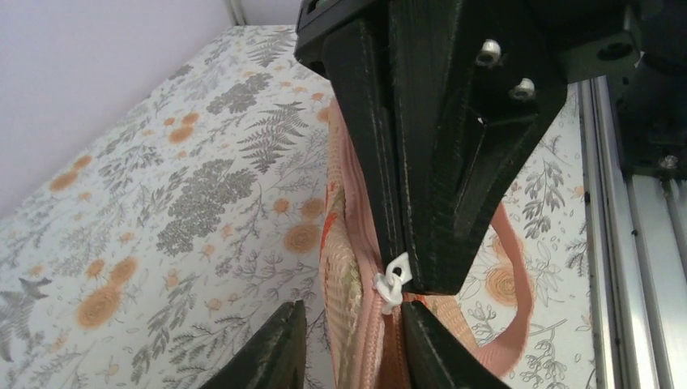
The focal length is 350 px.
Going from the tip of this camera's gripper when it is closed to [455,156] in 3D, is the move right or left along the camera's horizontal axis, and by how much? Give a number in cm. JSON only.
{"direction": "right", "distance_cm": 2.6}

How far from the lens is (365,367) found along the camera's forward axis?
0.089 meters

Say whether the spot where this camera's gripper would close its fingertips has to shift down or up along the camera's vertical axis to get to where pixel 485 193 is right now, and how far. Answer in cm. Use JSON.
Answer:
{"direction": "up", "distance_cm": 3.5}

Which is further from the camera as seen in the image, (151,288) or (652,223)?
(151,288)

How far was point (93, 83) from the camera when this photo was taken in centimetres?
57.1

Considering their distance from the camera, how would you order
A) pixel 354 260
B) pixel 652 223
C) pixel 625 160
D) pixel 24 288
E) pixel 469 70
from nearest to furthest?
pixel 469 70, pixel 354 260, pixel 652 223, pixel 625 160, pixel 24 288

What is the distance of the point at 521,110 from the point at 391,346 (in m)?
0.080

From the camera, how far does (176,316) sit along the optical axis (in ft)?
1.100

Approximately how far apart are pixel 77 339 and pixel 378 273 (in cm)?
38.0

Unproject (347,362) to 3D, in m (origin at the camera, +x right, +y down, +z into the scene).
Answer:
(0.001, 0.046, 0.094)

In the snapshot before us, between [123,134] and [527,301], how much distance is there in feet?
2.039

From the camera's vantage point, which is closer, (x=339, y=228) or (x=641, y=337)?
(x=339, y=228)

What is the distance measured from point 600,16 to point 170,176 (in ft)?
1.617

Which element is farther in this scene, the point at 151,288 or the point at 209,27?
the point at 209,27

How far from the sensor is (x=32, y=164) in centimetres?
51.3

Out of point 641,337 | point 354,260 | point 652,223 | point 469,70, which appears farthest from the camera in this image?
point 652,223

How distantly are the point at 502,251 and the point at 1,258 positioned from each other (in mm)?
581

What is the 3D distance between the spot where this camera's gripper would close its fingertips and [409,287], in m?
0.018

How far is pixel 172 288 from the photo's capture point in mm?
358

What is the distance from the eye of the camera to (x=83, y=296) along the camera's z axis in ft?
1.215

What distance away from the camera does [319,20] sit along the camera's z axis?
11.6 cm

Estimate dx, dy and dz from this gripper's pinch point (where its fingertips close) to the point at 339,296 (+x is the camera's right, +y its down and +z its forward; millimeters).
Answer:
(-3, -4, 8)

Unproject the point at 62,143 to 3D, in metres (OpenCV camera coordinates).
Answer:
(-0.443, -0.079, 0.544)

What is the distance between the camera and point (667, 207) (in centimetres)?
32.1

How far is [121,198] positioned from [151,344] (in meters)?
0.231

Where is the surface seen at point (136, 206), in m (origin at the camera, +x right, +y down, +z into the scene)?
(-0.270, 0.016, 0.450)

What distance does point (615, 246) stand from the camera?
307 millimetres
